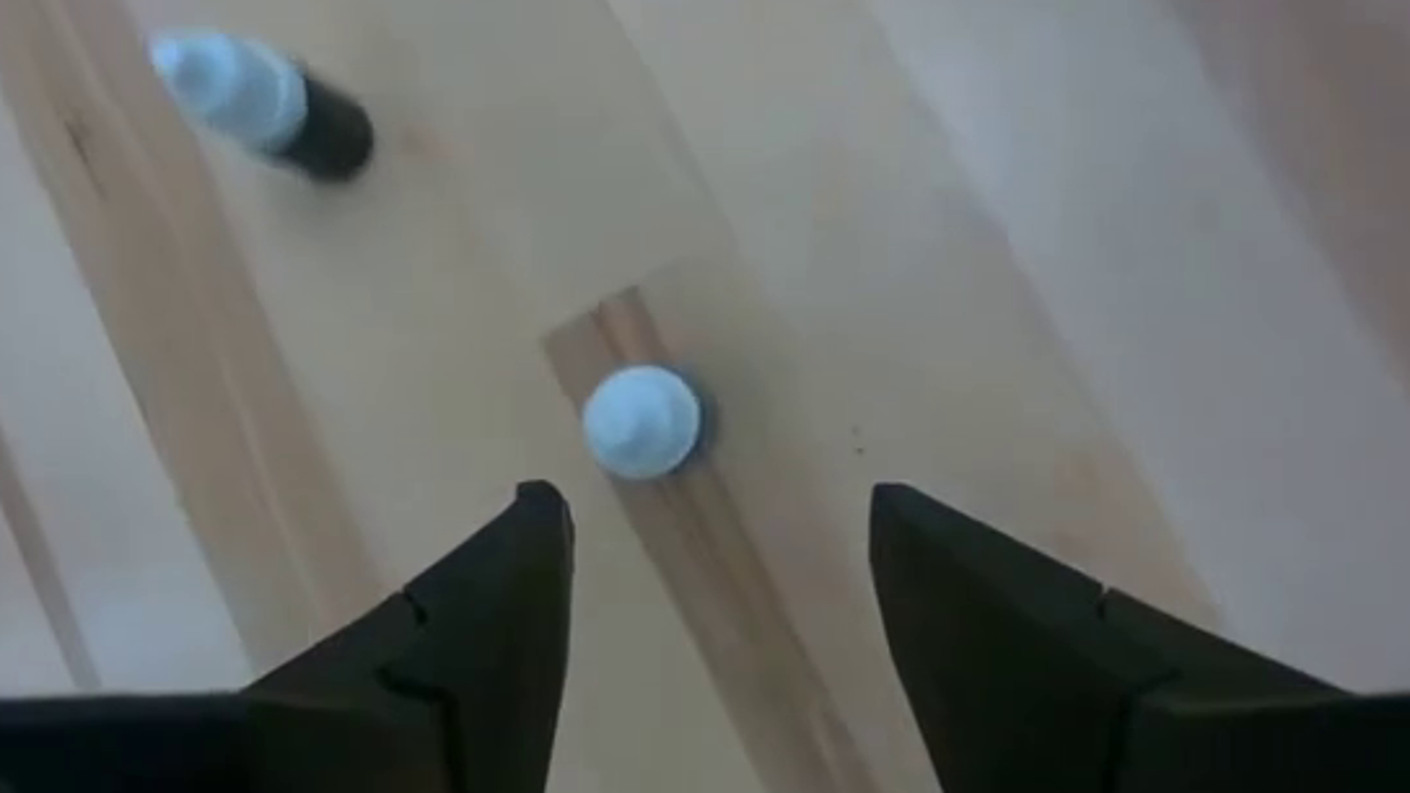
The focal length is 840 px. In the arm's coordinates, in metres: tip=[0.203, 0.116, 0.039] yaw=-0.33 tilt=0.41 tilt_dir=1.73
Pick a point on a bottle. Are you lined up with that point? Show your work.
Bottle: at (239, 89)
Going straight down, the gripper lands at: (753, 468)
Offset right in the picture ≈ -0.082 m
Offset up in the picture ≈ 0.065 m
Picture right, in the arm's axes = (cos(yaw), sin(yaw)) = (cos(-0.33), sin(-0.33)) = (0.946, -0.324)
Picture up, in the arm's axes = (-sin(yaw), cos(yaw)) = (0.324, 0.946)
Move = offset right × picture right + offset up × picture up = -0.082 × (0.946, -0.324) + 0.065 × (0.324, 0.946) = (-0.057, 0.088) m
Target = tip + move = (0.203, 0.116) + (-0.057, 0.088) = (0.146, 0.204) m
Distance to move = √((-0.057)² + 0.088²) = 0.105 m
Lined up (within 0.02 m)? 0.105 ≥ 0.02, so no
